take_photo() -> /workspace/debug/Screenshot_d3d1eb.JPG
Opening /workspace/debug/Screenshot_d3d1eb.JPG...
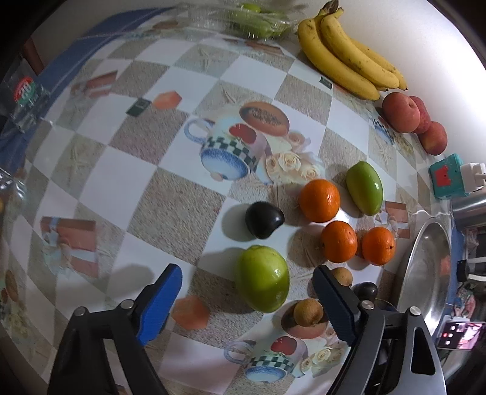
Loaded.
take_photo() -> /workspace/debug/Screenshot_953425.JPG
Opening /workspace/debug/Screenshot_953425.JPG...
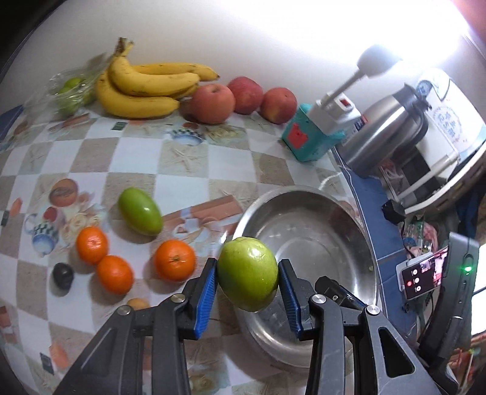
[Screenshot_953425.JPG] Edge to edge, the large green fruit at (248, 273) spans 3.6 centimeters.
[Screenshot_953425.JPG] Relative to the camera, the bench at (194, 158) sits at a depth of 23.4 centimeters.
